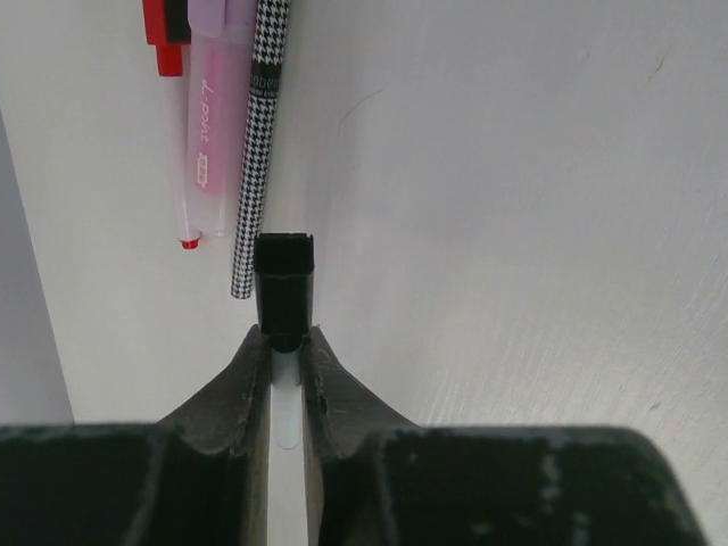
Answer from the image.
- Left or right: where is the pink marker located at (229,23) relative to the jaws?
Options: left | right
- left
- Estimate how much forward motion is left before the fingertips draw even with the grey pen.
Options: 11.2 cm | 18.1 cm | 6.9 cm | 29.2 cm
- 6.9 cm
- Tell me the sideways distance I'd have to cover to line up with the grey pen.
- left: 0.7 cm
